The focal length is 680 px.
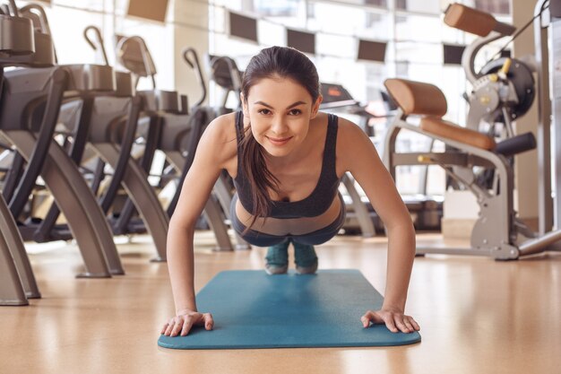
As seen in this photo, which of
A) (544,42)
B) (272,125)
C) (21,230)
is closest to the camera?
(272,125)

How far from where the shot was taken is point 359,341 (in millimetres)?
1544

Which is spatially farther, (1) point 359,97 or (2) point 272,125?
(1) point 359,97

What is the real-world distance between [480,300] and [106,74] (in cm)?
165

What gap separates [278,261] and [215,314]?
95cm

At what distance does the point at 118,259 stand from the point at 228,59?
224 centimetres

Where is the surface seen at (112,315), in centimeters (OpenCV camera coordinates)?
(-50, 38, 203)

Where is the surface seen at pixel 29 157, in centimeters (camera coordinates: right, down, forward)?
(-100, -12, 271)

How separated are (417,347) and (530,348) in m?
0.24

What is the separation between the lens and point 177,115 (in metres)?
4.23

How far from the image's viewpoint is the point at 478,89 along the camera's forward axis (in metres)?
4.15

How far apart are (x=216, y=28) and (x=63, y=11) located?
2.13 metres

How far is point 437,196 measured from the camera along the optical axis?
7359 millimetres

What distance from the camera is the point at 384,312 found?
171 centimetres

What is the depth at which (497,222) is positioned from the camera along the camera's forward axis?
3.67m

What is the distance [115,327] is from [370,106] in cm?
514

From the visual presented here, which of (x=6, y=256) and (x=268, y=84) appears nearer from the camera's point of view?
(x=268, y=84)

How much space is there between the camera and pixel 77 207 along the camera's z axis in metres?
2.78

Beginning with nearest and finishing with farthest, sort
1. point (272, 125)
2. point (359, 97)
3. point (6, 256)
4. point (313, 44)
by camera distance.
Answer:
point (272, 125), point (6, 256), point (313, 44), point (359, 97)

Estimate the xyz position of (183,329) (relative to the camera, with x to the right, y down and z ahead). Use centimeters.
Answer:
(-23, 34, 164)

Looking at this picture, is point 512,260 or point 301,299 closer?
point 301,299

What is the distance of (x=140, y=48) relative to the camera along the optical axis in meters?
4.34

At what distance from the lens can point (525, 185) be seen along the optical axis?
5246 millimetres
